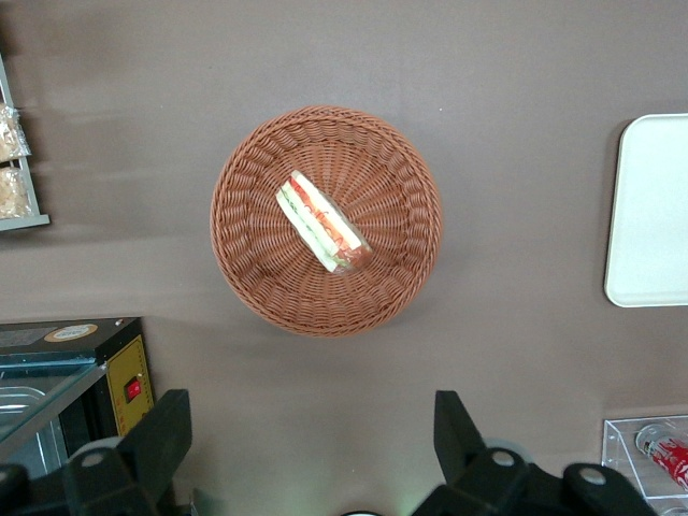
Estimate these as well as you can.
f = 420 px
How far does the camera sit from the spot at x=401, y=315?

0.608 meters

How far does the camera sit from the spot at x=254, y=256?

0.573 meters

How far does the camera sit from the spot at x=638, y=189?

0.567 meters

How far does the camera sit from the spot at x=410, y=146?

0.499 meters

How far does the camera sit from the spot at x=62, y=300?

0.601 meters

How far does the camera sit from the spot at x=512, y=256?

0.590 meters

